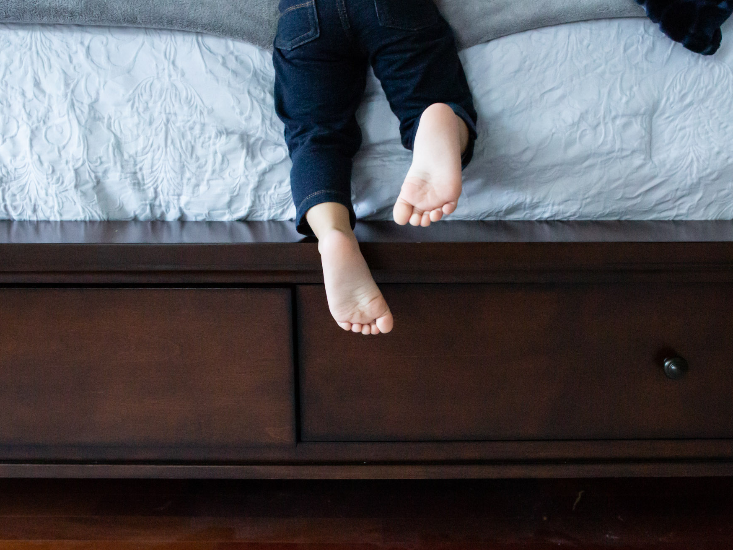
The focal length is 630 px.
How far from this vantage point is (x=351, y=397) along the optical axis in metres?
0.74

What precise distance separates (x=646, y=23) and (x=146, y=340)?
0.70 metres

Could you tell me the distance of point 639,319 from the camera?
0.73m

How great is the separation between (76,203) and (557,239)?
1.87ft

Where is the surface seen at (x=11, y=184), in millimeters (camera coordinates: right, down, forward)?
(-430, -110, 761)

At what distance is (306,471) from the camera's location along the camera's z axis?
0.76 metres

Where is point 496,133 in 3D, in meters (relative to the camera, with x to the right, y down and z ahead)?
(0.16, -0.17, 0.76)

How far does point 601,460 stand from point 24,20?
863 mm

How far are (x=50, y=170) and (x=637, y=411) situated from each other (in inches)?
29.9

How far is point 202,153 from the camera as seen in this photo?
757mm

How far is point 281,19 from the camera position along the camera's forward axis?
29.1 inches

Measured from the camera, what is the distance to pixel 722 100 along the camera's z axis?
0.76m

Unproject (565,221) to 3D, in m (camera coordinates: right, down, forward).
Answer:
(0.25, -0.07, 0.79)

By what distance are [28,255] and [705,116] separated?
0.80 meters

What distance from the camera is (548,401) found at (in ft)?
2.46

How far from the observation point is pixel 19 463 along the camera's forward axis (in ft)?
2.49

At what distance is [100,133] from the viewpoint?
75 centimetres

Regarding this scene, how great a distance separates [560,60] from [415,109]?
0.19 m
